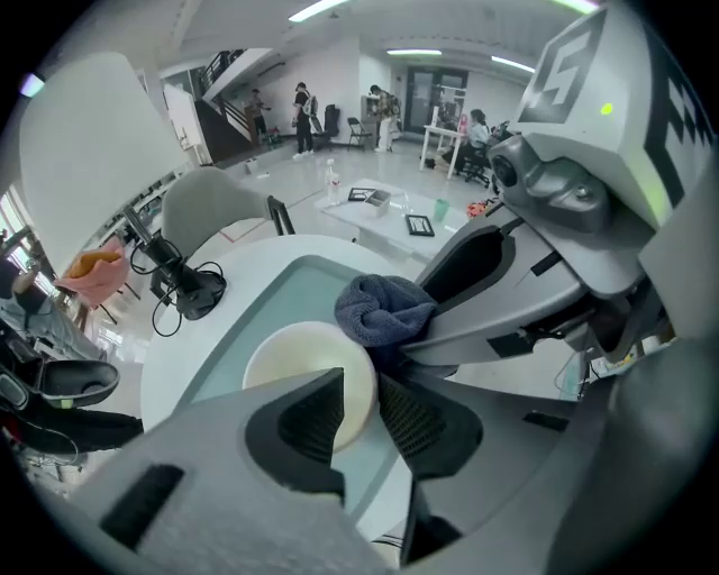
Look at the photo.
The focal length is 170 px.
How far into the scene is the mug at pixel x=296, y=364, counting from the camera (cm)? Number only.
12
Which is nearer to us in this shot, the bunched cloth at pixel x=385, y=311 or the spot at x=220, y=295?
bunched cloth at pixel x=385, y=311
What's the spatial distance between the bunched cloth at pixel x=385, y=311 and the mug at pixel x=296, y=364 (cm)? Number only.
8
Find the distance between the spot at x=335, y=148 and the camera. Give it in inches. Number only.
135
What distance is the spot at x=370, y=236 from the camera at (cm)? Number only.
82
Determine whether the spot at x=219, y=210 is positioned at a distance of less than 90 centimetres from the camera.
yes
